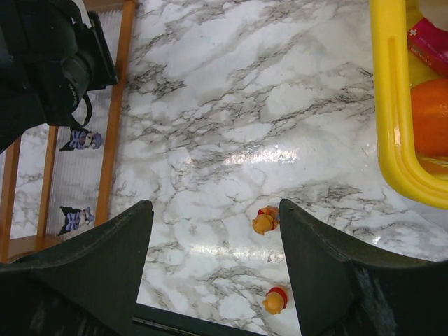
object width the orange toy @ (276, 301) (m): 0.029
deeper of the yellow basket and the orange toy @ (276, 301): orange toy
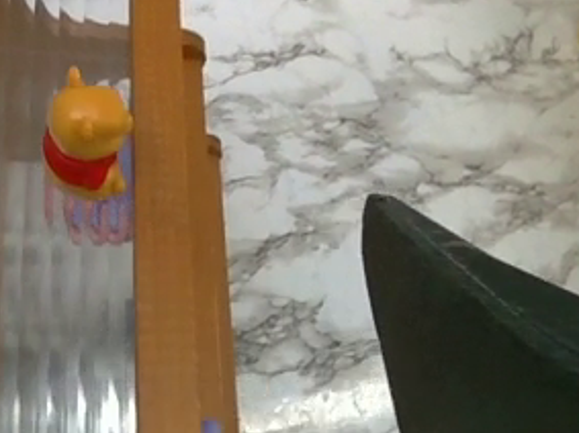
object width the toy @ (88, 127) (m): 0.025
